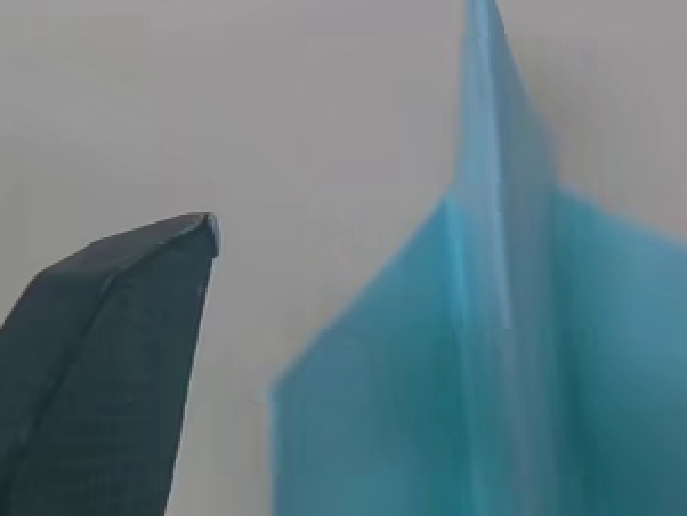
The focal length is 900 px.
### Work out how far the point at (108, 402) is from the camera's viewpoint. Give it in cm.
Roughly 7.6cm.

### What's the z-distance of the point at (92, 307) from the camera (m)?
I'd estimate 0.074m.

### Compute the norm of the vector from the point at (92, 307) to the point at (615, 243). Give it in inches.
approx 3.1in

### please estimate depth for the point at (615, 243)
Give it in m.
Maybe 0.126m.

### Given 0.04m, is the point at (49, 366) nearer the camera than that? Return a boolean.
False

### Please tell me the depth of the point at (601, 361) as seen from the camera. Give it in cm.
About 11.7cm from the camera.

